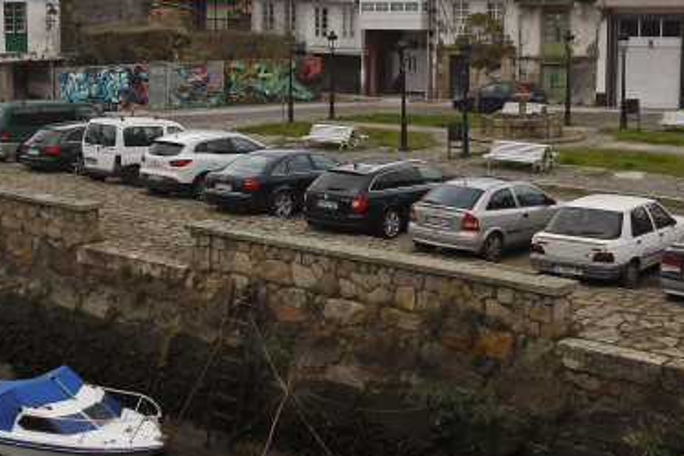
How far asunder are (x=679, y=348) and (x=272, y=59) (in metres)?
43.9

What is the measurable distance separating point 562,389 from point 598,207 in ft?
16.4

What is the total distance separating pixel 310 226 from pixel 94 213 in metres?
4.39

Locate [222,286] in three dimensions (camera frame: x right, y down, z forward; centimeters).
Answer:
(-206, 100, 1873)

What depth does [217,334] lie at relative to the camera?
18677 millimetres

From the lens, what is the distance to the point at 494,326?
15.7 m

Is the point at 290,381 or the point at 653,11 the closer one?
the point at 290,381

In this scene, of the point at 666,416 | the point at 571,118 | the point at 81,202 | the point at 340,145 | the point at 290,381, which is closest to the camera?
the point at 666,416

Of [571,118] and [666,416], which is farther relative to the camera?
[571,118]

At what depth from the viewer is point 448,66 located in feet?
182

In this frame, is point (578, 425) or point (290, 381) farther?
point (290, 381)

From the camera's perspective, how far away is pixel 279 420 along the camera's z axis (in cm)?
1722

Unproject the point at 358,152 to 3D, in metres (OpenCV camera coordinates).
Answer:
(0.48, -2.29, 33.20)

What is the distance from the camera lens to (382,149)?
34.2 metres

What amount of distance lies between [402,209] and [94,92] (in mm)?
28541

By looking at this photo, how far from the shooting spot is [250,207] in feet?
78.7

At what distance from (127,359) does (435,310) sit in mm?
6398

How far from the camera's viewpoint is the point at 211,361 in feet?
60.3

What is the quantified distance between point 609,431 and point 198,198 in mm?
14379

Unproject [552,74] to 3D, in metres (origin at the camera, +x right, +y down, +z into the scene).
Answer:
(9.99, -7.36, 52.50)

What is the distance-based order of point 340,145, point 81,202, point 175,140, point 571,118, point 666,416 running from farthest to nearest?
point 571,118 → point 340,145 → point 175,140 → point 81,202 → point 666,416

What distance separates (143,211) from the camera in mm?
24726

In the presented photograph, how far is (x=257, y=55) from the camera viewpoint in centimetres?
5706
